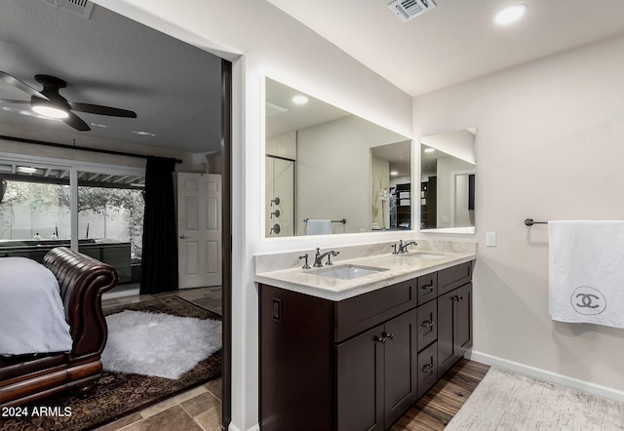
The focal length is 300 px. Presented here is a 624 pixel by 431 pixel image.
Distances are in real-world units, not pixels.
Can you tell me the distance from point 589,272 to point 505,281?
55 centimetres

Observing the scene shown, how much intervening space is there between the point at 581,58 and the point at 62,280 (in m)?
4.15

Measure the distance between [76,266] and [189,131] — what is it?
255cm

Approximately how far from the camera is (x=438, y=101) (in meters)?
2.87

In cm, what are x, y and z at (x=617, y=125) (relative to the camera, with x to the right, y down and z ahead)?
(206, -61, 201)

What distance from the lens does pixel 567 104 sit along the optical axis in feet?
7.19

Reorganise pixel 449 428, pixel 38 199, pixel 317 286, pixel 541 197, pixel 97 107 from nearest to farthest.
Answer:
pixel 317 286 → pixel 449 428 → pixel 541 197 → pixel 97 107 → pixel 38 199

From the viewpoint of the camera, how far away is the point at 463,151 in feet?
8.87

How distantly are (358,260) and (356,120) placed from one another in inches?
43.9

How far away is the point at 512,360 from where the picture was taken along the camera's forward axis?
2.42 meters

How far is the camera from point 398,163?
2875 mm

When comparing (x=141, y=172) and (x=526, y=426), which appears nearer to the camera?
(x=526, y=426)

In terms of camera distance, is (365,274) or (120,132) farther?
(120,132)

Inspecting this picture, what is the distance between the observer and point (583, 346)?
212 cm

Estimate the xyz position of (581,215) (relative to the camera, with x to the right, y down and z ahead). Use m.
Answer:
(1.91, 0.00, 2.12)

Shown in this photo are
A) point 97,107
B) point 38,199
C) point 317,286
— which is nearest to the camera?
point 317,286

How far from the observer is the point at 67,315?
2031 millimetres

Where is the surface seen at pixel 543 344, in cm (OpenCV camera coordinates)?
(176, 98, 228)

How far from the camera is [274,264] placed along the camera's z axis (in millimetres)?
1720

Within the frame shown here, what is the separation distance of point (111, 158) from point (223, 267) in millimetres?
4124

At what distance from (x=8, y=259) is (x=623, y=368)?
469cm

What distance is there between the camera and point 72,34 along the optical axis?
203 centimetres

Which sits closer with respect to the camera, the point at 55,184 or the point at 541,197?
the point at 541,197
